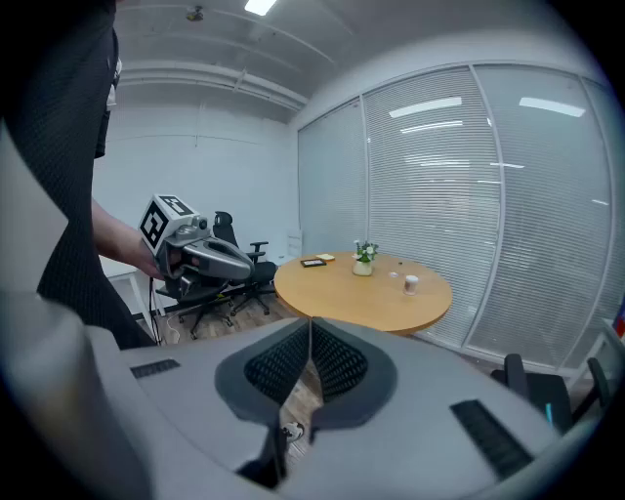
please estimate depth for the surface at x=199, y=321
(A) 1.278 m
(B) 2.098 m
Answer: A
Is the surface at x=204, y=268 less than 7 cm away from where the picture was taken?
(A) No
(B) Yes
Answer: A
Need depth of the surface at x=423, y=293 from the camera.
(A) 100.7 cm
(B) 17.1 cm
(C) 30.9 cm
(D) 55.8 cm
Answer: D
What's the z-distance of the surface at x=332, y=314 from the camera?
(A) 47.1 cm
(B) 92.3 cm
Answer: A
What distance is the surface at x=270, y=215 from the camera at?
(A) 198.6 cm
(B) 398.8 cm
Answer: A
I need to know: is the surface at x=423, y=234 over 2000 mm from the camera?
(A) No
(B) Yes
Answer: A
